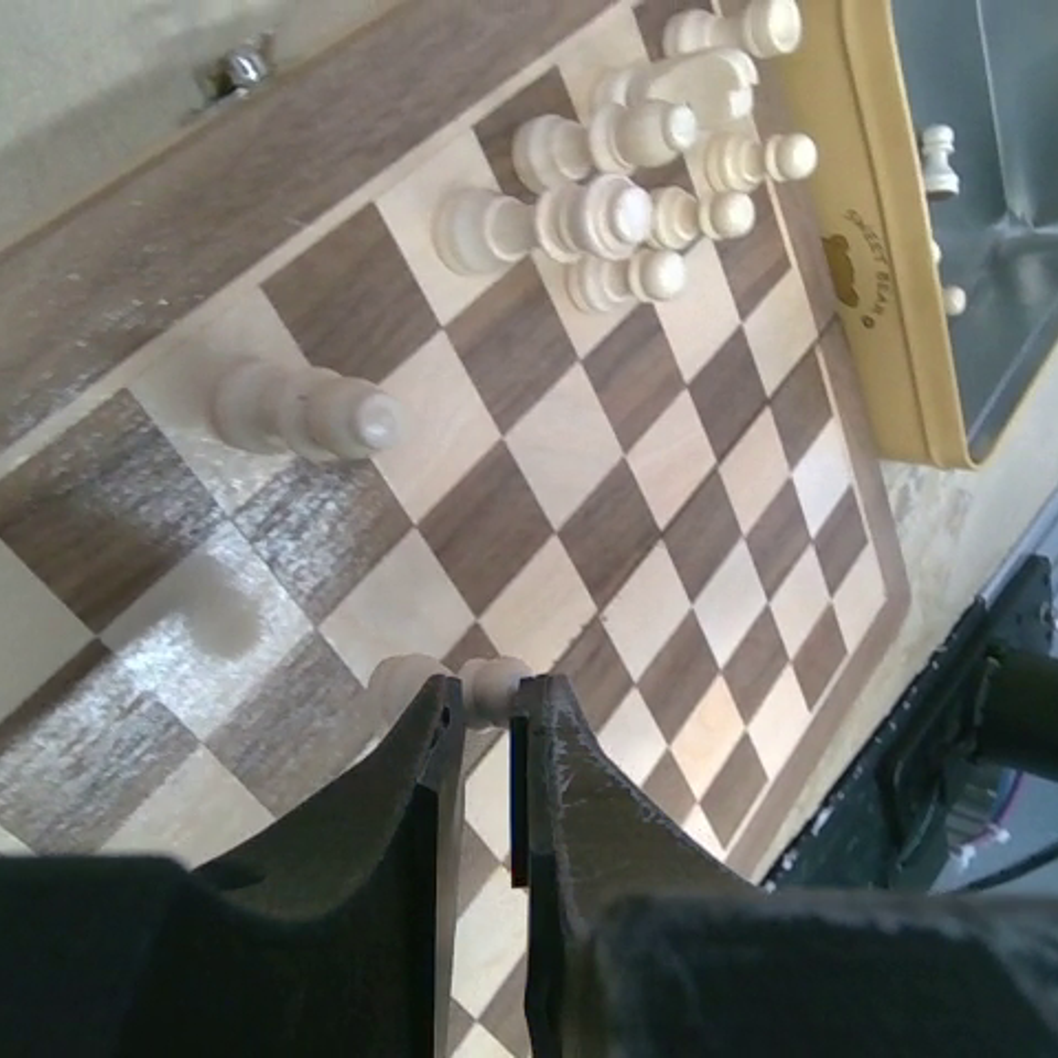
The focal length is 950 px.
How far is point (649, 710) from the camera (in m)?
0.274
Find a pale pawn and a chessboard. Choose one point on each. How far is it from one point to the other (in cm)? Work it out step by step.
Pale pawn: at (311, 413), depth ~ 14.8 cm
Chessboard: at (91, 644), depth ~ 15.9 cm
Difference in the image plane ~ 5.5 cm
Depth difference = 15.9 - 14.8 = 1.1 cm
Total distance = sqrt(difference in the image plane**2 + depth difference**2) = sqrt(5.5**2 + 1.1**2) = 5.6 cm
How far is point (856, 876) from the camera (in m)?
0.445
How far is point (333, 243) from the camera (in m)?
0.180
